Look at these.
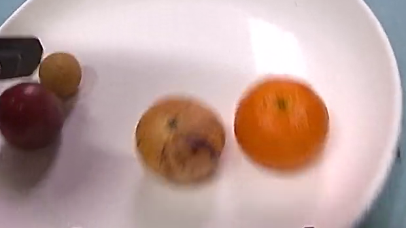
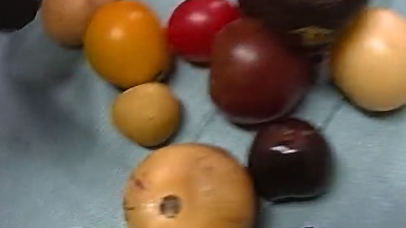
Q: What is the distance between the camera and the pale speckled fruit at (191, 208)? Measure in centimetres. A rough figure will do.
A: 13
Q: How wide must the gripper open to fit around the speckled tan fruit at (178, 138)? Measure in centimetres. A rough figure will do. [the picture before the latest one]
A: 4
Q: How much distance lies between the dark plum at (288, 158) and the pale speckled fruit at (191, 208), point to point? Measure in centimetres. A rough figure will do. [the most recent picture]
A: 4
